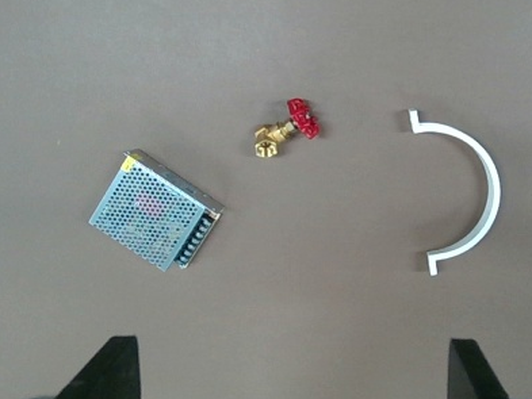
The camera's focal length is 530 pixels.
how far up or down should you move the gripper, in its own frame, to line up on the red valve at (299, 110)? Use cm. Up by 9.1 centimetres.
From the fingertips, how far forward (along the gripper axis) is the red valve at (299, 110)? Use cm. 42.8 centimetres.
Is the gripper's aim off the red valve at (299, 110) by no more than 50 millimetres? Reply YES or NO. NO.
